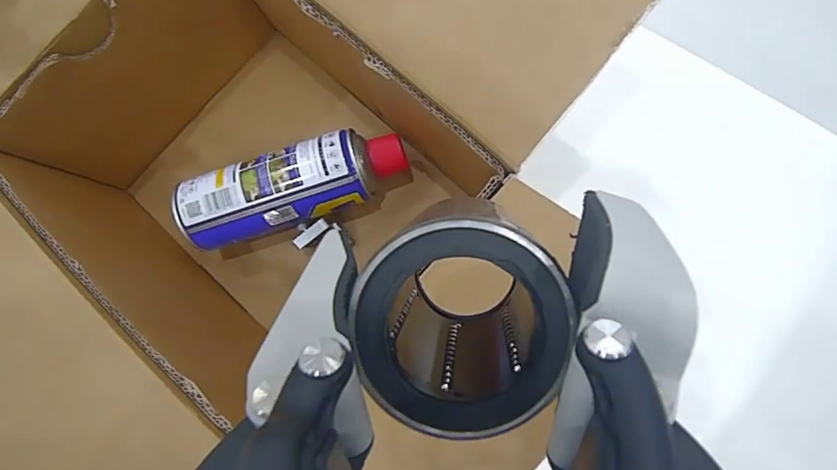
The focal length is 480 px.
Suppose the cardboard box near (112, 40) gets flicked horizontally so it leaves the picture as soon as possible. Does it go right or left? Left
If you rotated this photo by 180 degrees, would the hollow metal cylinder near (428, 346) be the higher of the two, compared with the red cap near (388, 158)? Yes
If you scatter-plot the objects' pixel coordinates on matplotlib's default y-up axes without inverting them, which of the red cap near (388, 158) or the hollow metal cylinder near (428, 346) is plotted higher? The hollow metal cylinder
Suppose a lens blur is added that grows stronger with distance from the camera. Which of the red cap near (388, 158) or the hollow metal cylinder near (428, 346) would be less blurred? The hollow metal cylinder
